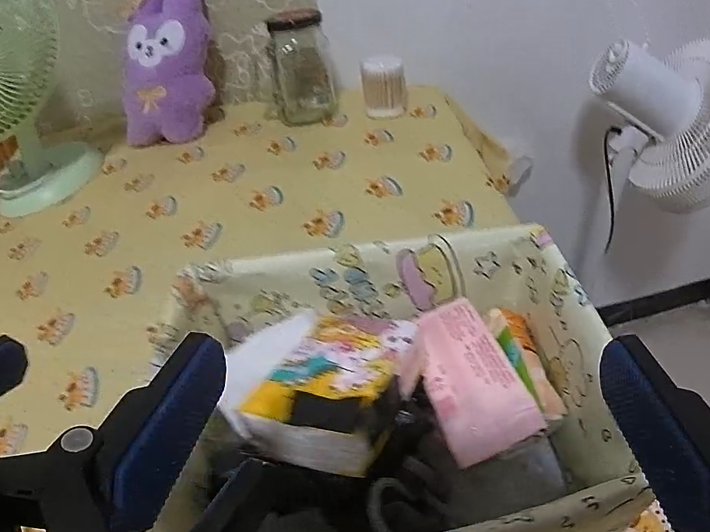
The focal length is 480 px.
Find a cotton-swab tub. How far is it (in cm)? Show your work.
Location: (383, 85)
Opposite edges: (380, 58), (388, 117)
Apparent span = sqrt((388 - 380)^2 + (117 - 58)^2) = 60 px
Actual span ≈ 7.9 cm
Distance from the camera = focal length * actual span / apparent span = 480 * 7.9 / 60 = 63.2 cm
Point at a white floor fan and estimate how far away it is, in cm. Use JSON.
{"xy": [687, 126], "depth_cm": 61.5}
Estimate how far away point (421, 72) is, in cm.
72.9
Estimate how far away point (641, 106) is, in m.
0.621
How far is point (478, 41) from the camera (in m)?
0.717
